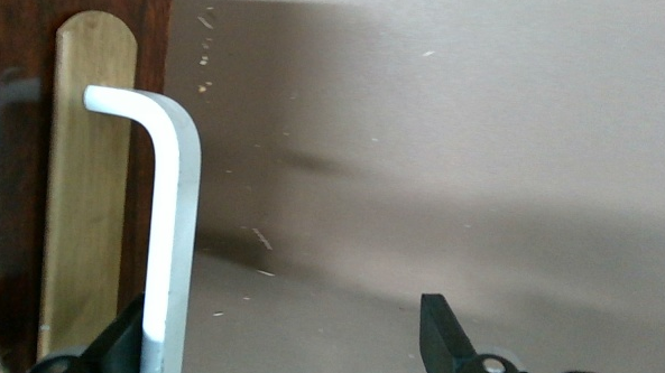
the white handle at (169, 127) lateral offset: Left 3.0 cm.
